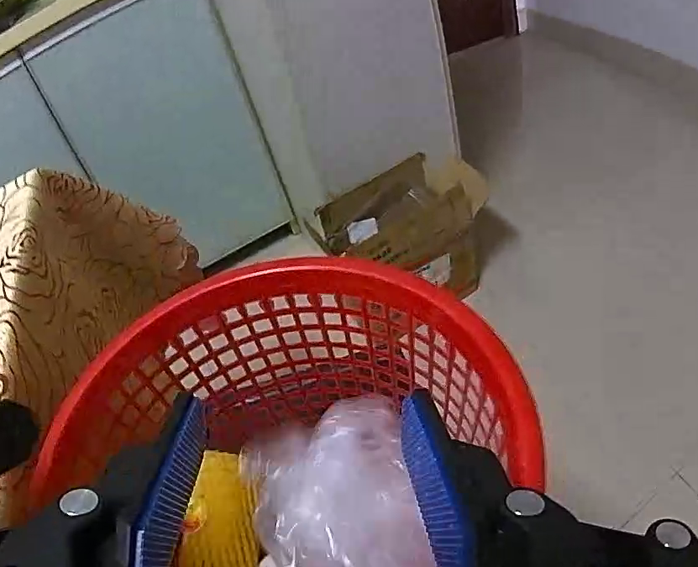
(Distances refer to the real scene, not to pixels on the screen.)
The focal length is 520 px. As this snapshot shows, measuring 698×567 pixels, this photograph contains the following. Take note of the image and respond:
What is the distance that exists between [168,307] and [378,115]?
0.757 metres

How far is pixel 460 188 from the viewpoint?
925 millimetres

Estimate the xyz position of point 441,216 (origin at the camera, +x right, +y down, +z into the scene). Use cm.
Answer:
(16.8, -12.0, 92.2)

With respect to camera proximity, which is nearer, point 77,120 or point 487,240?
point 77,120

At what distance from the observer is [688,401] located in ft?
2.576

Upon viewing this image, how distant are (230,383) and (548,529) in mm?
223

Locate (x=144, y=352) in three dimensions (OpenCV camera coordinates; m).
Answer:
(-0.100, 0.034, 0.239)

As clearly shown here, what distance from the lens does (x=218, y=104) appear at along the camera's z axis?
3.343ft

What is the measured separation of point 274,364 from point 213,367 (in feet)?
0.108

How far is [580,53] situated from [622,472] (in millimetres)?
1621

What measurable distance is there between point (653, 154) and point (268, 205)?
42.34 inches

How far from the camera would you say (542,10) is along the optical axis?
1.874 metres

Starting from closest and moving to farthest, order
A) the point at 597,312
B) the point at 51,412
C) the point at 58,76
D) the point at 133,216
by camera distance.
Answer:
the point at 51,412 < the point at 133,216 < the point at 58,76 < the point at 597,312

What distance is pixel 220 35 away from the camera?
0.934 m

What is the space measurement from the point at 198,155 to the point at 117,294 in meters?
0.676

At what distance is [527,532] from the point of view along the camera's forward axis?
71 mm

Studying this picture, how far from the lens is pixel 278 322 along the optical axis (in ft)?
0.868

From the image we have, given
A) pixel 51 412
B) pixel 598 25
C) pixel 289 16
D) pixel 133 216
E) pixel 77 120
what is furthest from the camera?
pixel 598 25

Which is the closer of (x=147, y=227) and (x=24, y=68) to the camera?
(x=147, y=227)

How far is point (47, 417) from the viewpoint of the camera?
244 mm

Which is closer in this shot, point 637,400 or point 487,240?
point 637,400

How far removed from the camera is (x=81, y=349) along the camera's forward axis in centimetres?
32.8

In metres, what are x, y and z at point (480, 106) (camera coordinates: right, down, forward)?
(0.440, -0.576, 1.594)
